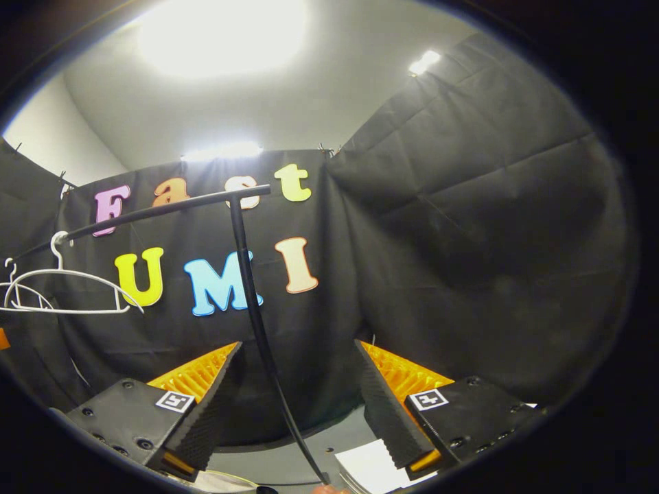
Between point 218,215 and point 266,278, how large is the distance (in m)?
0.440

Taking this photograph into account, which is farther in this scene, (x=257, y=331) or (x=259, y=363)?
(x=259, y=363)

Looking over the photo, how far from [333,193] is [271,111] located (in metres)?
1.542

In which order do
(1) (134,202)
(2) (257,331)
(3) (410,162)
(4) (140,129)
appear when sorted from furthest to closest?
(4) (140,129) > (1) (134,202) > (3) (410,162) > (2) (257,331)

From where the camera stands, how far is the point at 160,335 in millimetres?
676

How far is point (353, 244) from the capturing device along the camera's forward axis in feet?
3.716

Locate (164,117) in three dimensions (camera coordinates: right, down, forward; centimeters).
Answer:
(-165.4, -160.2, 140.8)

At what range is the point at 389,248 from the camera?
88.0 cm

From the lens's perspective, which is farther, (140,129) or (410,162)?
(140,129)

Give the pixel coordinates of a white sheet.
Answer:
[362,466]

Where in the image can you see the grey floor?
[296, 460]

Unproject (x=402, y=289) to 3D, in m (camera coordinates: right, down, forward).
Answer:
(0.280, 0.180, 0.782)

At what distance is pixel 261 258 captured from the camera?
3.244 ft

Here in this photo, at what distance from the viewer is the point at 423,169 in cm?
62.9

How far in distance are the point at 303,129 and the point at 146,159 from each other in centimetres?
210.8

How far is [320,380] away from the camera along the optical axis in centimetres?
94.0

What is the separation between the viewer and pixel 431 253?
0.642 meters

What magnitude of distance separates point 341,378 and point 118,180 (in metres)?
1.901

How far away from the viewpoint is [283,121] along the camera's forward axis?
2082 millimetres
